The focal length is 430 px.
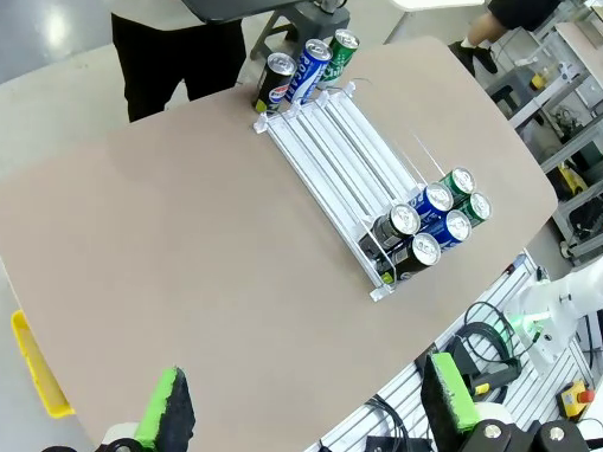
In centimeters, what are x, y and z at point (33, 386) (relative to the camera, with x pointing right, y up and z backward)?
(-87.0, -52.3, -114.2)

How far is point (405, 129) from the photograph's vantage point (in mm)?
899

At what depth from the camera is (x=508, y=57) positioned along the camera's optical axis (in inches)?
126.17

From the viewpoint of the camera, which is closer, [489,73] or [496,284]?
[496,284]

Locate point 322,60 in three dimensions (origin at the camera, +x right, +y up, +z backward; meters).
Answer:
(0.040, 0.289, -0.715)

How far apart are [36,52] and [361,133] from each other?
5.632 ft

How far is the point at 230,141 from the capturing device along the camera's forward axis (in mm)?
728

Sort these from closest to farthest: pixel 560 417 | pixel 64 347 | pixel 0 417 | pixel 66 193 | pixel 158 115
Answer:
pixel 64 347
pixel 66 193
pixel 158 115
pixel 560 417
pixel 0 417

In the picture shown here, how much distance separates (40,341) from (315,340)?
410mm

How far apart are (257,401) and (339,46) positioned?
0.628 meters

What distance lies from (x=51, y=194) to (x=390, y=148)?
0.637 metres

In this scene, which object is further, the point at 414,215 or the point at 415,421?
the point at 415,421

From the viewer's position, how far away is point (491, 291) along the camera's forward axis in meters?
1.007

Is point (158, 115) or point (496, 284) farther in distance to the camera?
point (496, 284)

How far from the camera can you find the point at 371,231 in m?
0.689

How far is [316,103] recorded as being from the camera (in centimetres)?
82.5

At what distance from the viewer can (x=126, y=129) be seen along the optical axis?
66.6cm

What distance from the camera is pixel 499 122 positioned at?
1058 mm

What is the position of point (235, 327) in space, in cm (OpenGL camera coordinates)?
(-9.7, -14.8, -61.3)

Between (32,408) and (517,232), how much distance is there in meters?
1.498

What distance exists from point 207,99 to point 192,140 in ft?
0.309

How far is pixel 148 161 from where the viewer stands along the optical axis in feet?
2.172

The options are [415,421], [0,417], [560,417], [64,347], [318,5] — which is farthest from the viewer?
[318,5]
